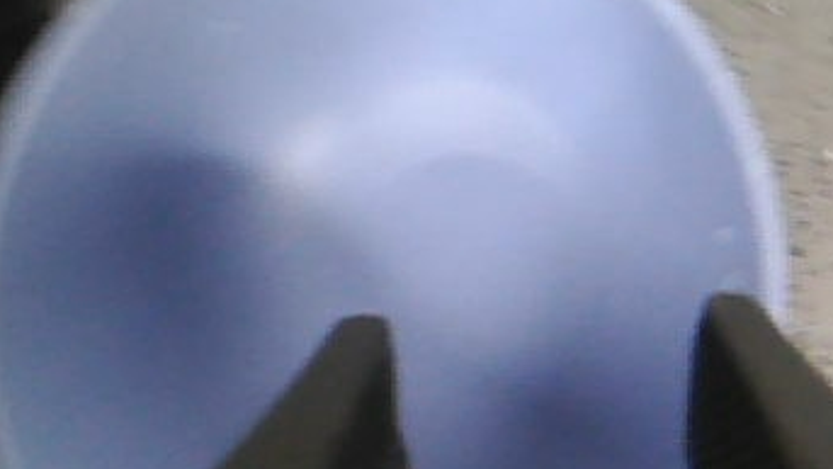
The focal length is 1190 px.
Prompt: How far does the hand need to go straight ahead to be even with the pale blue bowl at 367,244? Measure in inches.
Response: Ignoring sideways offset, the pale blue bowl at 367,244 is ahead of the fingertips along the approach axis by 5.7 in.

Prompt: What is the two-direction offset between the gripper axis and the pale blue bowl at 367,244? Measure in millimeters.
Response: To line the gripper up with the pale blue bowl at 367,244 in its own frame, it should move 40 mm to the left and 64 mm down.

